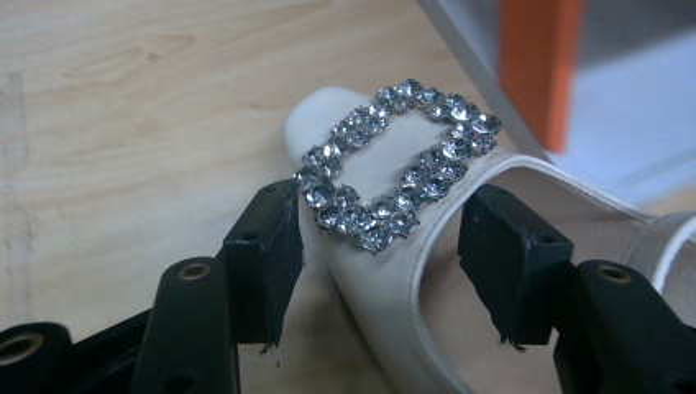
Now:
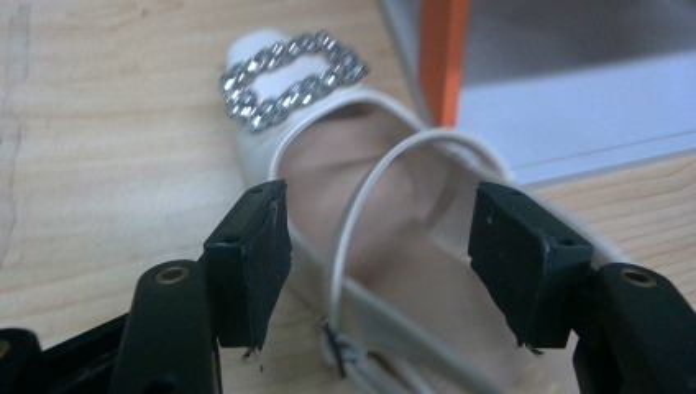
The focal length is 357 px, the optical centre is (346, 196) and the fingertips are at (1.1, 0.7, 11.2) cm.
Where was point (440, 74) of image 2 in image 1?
[543, 76]
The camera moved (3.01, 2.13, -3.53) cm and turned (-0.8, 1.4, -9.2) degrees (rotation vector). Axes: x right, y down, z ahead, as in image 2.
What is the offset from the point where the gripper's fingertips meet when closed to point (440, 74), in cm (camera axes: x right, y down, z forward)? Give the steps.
Match in image 1: (543, 76)
Lens distortion: small
With the camera's turn undone = (543, 76) rotated by (0.8, -1.4, 9.2) degrees = (549, 104)
Parallax in x = 549 − 440 = 109 px
Pixels from centre = 549 − 346 = 203 px
Depth = (focal length × move right − pixels from centre × move ahead) ÷ parallax = (357 × 3.01 − 203 × (-3.53)) ÷ 109 = (1074.57 − (-716.59)) ÷ 109 = 1791.16 ÷ 109 = 16.4 cm
Right of the camera = (x − centre x) × depth ÷ focal length = (440 − 346) × 16.4 ÷ 357 = 4.3 cm
Down from the camera = (y − centre y) × depth ÷ focal length = (74 − 196) × 16.4 ÷ 357 = -5.6 cm
Offset = (right, down, depth) − fingertips = (4.3, -5.6, 16.4) − (1.1, 0.7, 11.2) = (3.2, -6.3, 5.2) cm
Between the fingers? no
